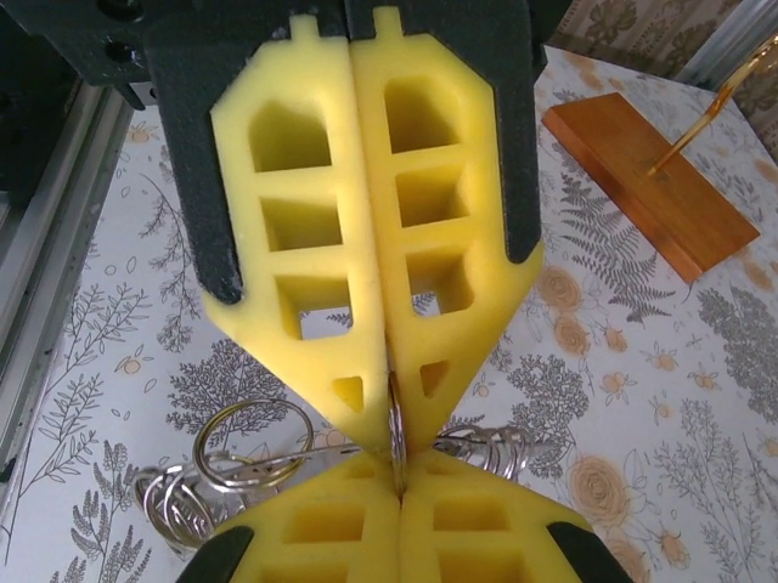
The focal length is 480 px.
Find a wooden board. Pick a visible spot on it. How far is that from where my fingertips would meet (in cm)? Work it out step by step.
Where the fingertips would meet: pixel (398, 471), depth: about 9.3 cm
Wooden board: pixel (693, 225), depth: about 43.3 cm
Forward = object depth - fingertip depth = 43.3 - 9.3 = 34.0 cm
Right of the fingertips: about 27.6 cm
Down from the fingertips: about -9.6 cm
Distance = sqrt(forward^2 + right^2 + down^2) = sqrt(34.0^2 + 27.6^2 + (-9.6)^2) = 44.8 cm
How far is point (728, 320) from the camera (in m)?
0.41
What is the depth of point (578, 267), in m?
0.39
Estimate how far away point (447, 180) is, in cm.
7.2
